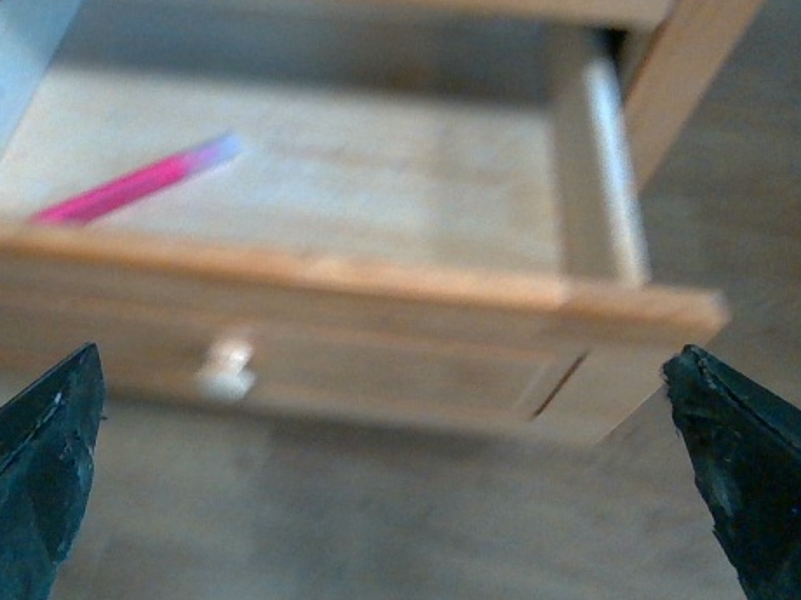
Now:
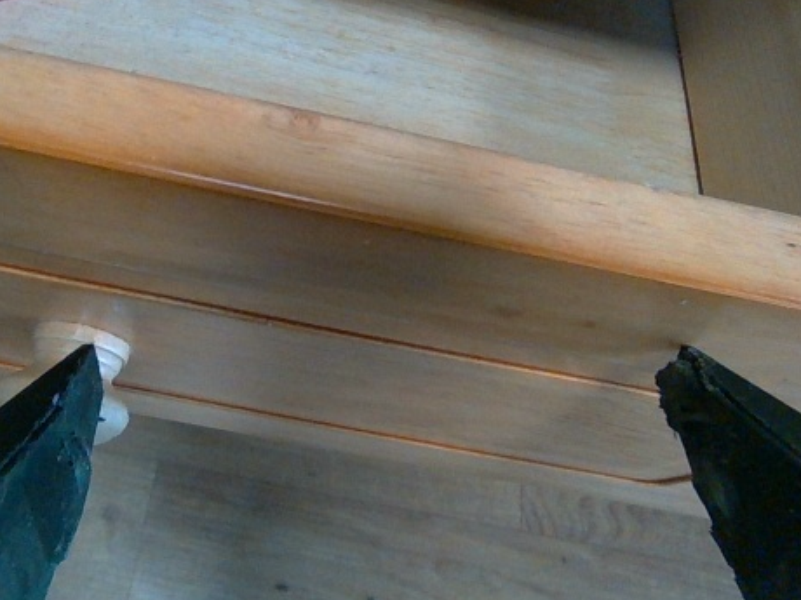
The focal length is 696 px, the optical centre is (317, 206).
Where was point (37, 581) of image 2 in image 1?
on the gripper
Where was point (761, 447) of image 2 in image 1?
on the gripper
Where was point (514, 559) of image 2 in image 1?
[535, 479]
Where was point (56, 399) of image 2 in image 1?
on the gripper
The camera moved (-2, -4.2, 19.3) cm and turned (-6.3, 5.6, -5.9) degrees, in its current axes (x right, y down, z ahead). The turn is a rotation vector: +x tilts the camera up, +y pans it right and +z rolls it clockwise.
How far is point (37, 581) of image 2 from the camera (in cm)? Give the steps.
Same point in image 1: it moves with the camera, so can't triangulate
Estimated depth ≈ 8.2 cm
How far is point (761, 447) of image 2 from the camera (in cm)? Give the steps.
Same point in image 1: it moves with the camera, so can't triangulate
Estimated depth ≈ 8.0 cm
